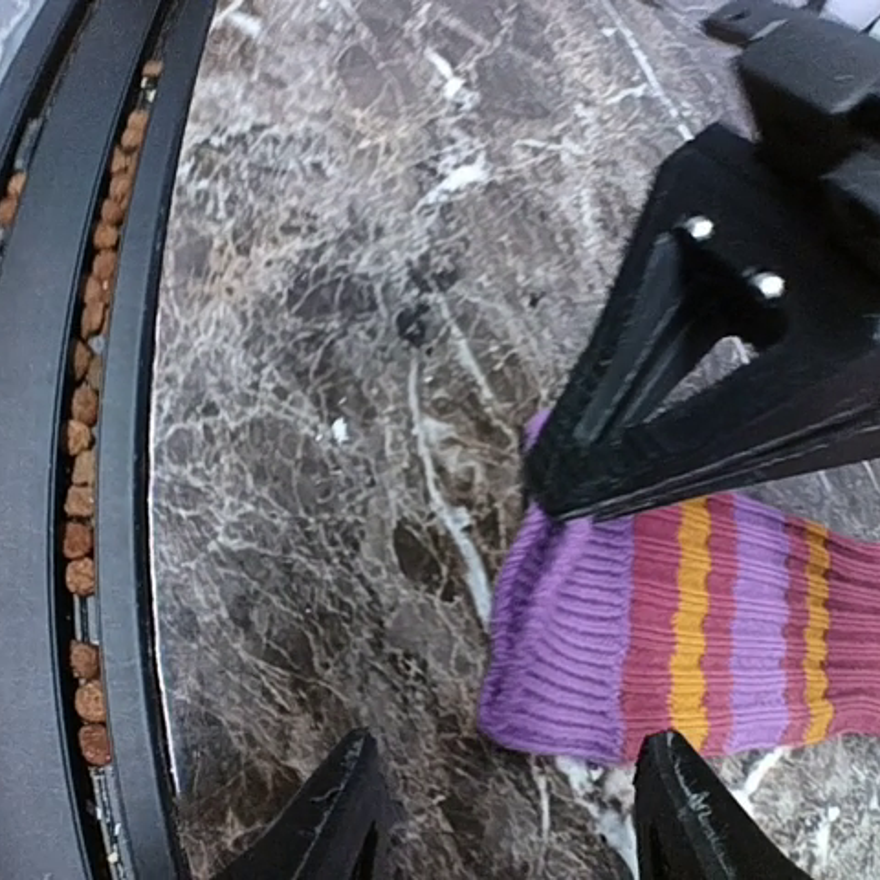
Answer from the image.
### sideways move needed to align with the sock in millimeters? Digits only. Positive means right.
53

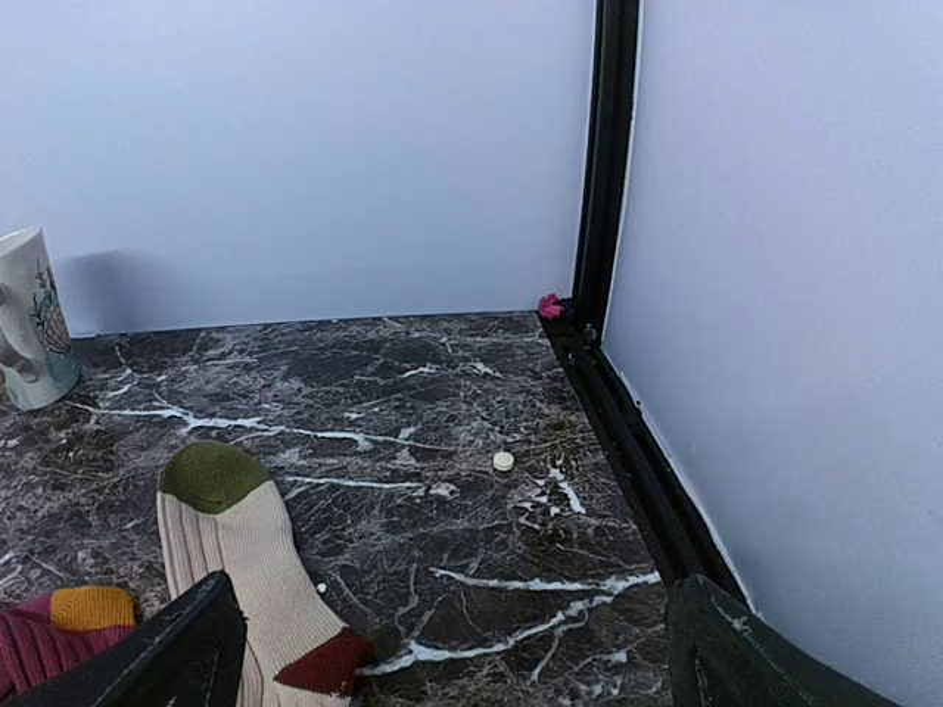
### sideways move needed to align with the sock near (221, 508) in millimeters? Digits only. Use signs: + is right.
-134

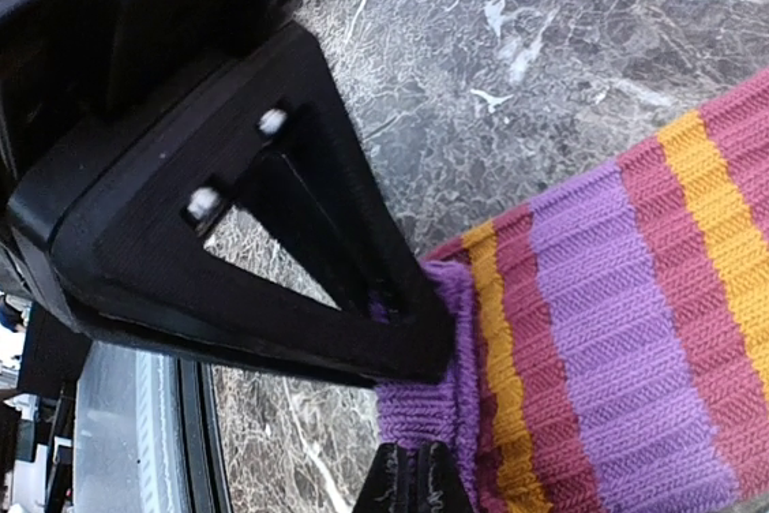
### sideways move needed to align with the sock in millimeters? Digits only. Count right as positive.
42

